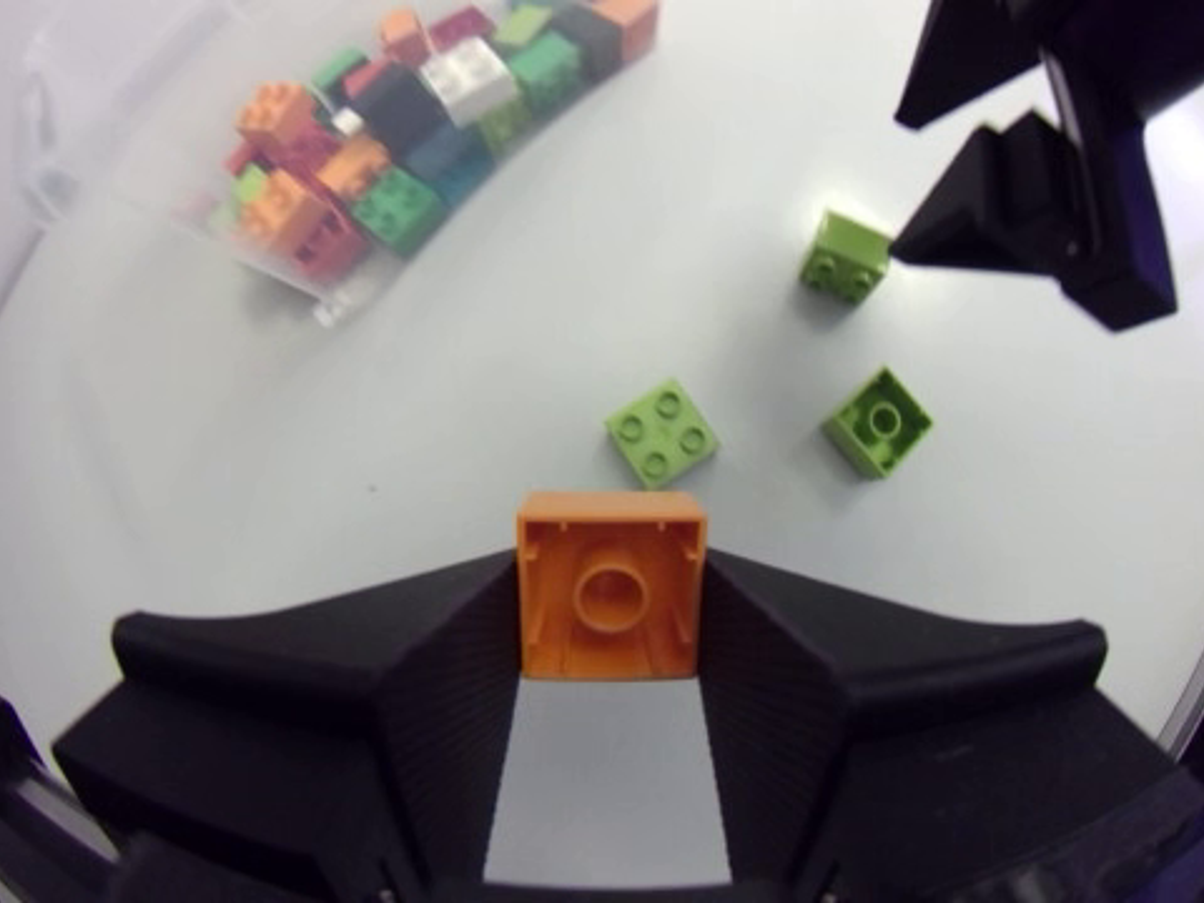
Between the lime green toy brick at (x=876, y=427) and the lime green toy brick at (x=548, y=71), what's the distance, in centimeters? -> Approximately 20.9 cm.
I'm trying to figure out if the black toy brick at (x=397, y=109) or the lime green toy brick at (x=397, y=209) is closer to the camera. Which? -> The closer one is the black toy brick.
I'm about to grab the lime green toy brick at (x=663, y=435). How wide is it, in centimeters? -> roughly 3.2 cm
